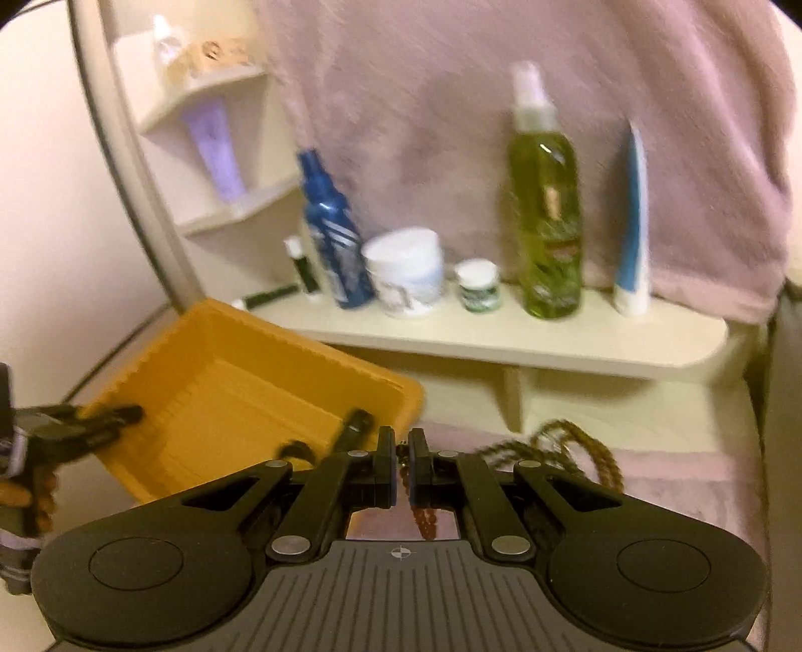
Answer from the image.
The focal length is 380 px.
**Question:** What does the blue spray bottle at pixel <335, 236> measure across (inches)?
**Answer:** Around 1.4 in.

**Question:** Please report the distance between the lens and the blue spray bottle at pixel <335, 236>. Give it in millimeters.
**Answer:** Around 309 mm.

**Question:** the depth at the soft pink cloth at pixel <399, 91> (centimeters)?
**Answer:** Around 24.2 cm.

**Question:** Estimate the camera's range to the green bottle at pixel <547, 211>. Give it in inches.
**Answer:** Around 8.6 in.

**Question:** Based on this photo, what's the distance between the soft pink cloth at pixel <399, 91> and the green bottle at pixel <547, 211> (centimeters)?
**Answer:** Around 14.5 cm.

